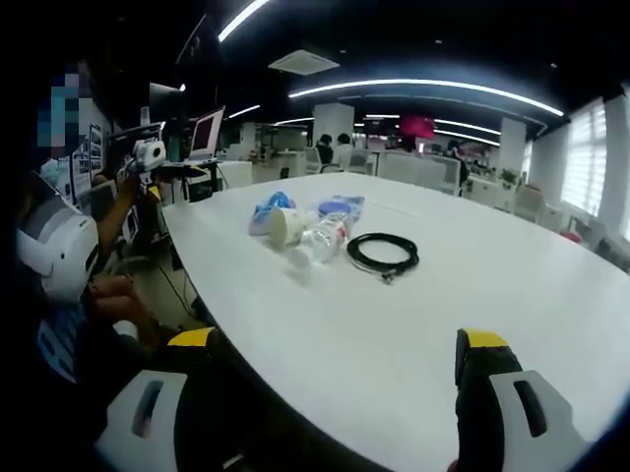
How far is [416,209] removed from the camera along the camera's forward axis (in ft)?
2.15

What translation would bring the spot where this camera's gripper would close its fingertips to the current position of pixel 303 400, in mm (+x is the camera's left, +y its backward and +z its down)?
(40, -10, 83)

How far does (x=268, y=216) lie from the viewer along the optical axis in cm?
41.7

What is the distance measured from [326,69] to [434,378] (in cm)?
440.8

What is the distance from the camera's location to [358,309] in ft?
0.82

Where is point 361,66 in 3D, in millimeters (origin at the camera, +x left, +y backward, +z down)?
(-462, -2873, -3206)

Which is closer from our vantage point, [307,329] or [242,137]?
[307,329]

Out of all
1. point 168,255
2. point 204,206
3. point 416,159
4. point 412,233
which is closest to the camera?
point 412,233

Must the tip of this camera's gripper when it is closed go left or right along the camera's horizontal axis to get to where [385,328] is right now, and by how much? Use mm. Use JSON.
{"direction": "right", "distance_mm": 44}

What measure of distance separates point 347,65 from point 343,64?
0.313 feet

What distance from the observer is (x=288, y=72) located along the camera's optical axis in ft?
10.37

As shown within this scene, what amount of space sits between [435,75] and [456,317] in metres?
4.16

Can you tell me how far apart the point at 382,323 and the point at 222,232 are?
0.39m

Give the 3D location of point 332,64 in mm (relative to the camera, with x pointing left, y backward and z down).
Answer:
(81, -2751, -3109)

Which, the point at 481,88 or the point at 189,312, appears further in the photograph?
the point at 481,88

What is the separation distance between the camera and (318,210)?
1.872 ft

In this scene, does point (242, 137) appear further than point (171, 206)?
Yes

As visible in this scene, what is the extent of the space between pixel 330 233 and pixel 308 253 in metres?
0.06

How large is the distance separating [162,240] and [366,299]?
253.5 cm

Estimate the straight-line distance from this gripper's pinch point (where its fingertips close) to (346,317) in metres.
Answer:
0.12

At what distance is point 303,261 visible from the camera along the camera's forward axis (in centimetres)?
29.2

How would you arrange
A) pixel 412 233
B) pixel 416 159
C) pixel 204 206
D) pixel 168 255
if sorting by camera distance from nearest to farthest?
1. pixel 412 233
2. pixel 204 206
3. pixel 416 159
4. pixel 168 255

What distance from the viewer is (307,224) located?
0.39 meters

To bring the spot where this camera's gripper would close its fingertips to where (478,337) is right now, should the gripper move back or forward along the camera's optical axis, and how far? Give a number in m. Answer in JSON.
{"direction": "back", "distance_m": 0.047}

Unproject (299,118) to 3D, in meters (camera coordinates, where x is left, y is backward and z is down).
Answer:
(0.935, -4.609, -3.058)

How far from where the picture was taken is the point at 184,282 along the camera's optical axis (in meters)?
1.31

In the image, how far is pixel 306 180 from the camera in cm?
101.5
